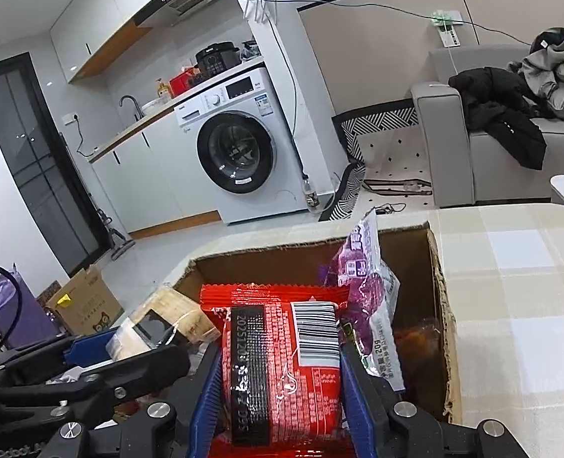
camera to the spot at (x=57, y=209) distance pls
=> 2.39 m
Please verify whether the lens is less than 0.2 m from the spot at (x=301, y=399).
=> yes
Compute the depth of the spot at (x=170, y=77) in camera coordinates.
=> 2.45 m
Camera distance of the spot at (x=108, y=258)?
=> 2.73 m
